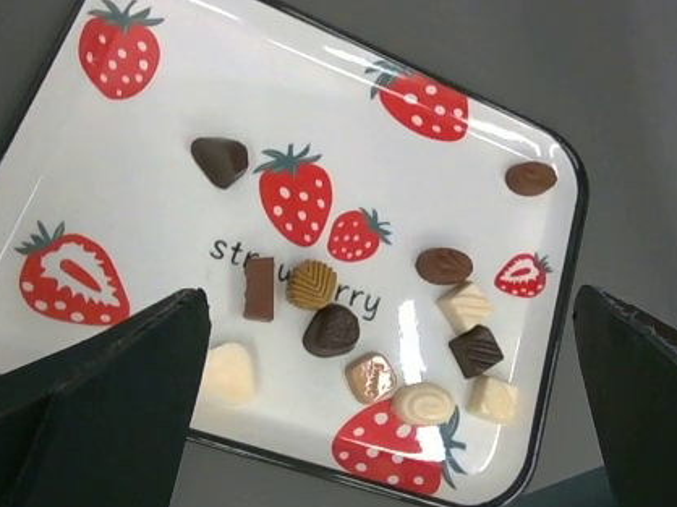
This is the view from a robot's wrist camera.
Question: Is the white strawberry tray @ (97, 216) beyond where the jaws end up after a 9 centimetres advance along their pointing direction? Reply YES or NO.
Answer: YES

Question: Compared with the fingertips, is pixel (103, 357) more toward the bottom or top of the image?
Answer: Bottom

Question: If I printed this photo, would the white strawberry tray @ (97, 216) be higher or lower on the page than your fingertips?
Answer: Higher

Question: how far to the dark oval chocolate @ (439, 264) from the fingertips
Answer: Roughly 25.7 centimetres

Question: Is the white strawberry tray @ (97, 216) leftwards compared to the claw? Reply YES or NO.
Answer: YES

